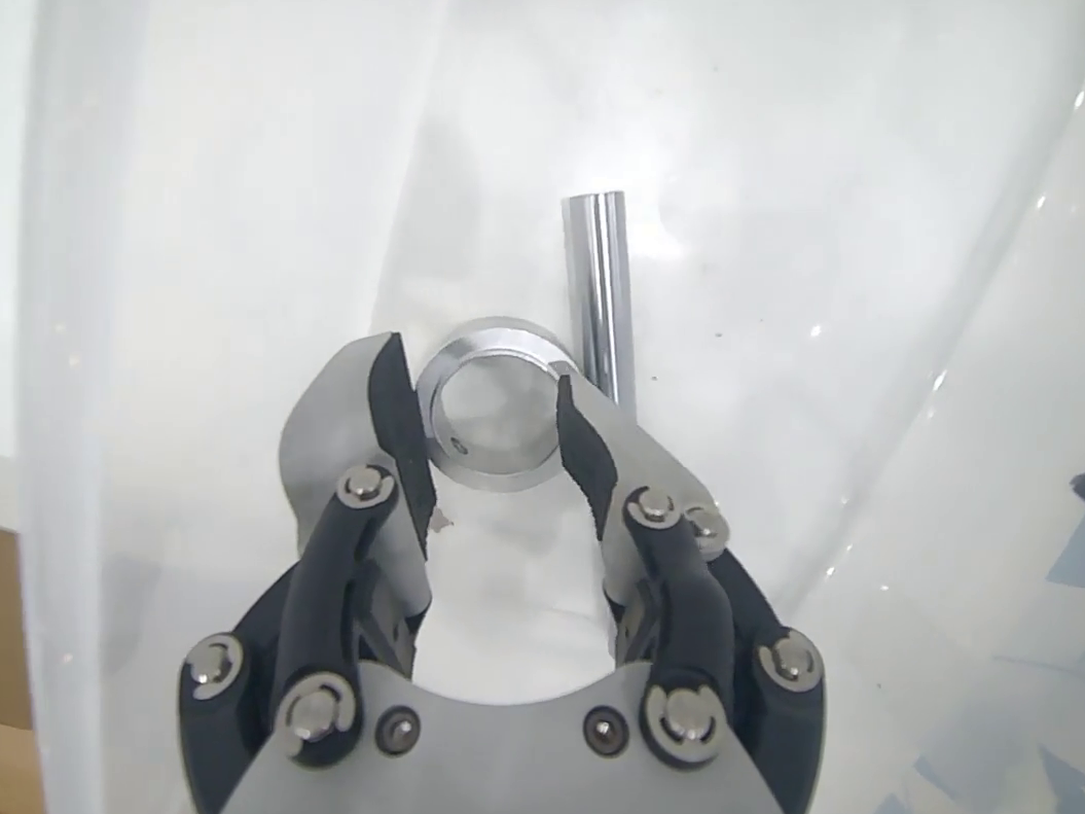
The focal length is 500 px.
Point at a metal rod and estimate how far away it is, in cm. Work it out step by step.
Location: (599, 294)
Endpoints: (570, 307), (629, 304)
Size in pixels = sqrt((629 - 570)^2 + (307 - 304)^2) = 59 px
Actual size ≈ 1.6 cm
Depth = focal length * actual size / size in pixels = 500 * 1.6 / 59 = 13.6 cm
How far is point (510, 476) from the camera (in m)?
0.142
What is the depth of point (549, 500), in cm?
15.9
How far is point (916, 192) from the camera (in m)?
0.128
